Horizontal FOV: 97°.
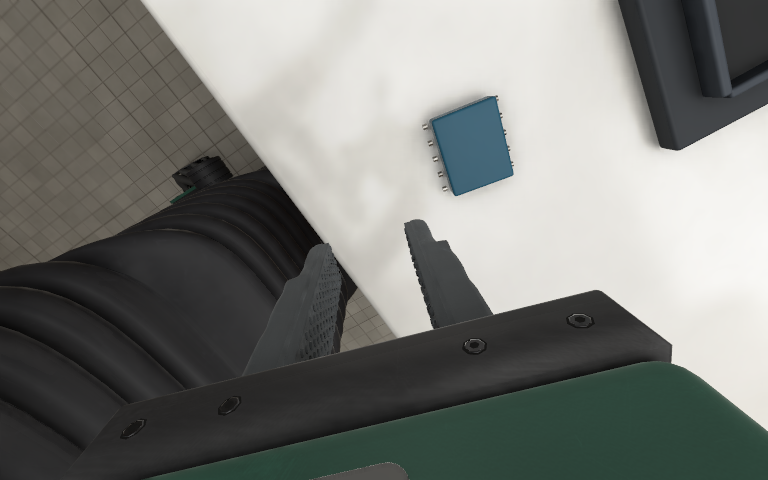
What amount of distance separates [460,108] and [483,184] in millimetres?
54

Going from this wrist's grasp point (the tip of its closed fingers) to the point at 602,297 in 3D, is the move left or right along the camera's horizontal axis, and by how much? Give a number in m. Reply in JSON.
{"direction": "right", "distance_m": 0.051}

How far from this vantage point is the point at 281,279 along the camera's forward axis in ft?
1.170

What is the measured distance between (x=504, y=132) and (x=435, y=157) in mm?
51

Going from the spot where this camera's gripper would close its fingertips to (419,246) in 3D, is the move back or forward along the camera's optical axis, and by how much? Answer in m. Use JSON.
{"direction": "back", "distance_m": 0.040}

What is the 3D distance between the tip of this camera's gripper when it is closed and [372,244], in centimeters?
9.3

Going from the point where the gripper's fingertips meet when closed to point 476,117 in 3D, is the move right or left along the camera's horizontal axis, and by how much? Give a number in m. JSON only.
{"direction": "right", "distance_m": 0.067}

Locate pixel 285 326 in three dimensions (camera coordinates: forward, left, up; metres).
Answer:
(0.112, 0.032, -0.028)

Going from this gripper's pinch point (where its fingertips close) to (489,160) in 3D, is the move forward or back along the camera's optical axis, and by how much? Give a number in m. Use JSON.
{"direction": "forward", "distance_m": 0.049}

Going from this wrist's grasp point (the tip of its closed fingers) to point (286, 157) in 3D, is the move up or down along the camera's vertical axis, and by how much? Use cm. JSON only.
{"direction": "up", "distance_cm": 6.7}

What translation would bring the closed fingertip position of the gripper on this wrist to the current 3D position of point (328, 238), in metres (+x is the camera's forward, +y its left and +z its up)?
(0.091, 0.038, 0.008)

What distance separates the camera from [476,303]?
97 mm

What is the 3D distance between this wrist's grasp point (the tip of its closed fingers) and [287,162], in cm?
11.2

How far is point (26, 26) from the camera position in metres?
0.921

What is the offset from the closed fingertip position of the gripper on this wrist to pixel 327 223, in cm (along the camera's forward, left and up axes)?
(8.5, 3.8, 2.0)

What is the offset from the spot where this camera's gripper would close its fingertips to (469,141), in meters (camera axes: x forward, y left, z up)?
(0.044, -0.064, 0.073)

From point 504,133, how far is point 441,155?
4.4cm

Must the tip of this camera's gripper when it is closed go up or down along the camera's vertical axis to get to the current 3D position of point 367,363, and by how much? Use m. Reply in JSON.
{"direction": "down", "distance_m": 0.019}

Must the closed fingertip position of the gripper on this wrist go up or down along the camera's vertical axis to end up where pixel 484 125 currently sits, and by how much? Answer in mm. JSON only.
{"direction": "up", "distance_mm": 83}

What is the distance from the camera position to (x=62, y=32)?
0.927 meters
